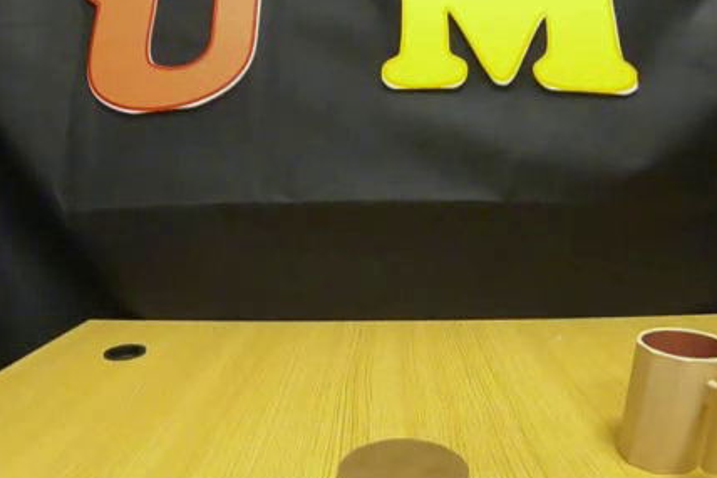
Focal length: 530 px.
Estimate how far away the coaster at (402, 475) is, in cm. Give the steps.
True size ≈ 9.1 cm
Edges: (335, 474), (468, 474)
Size in pixels = 468 - 335 = 133 px
Depth = focal length * true size / size in pixels = 530 * 9.1 / 133 = 36.3 cm
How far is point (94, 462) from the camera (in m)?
0.347
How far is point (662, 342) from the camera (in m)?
0.369
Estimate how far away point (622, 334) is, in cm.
64.1
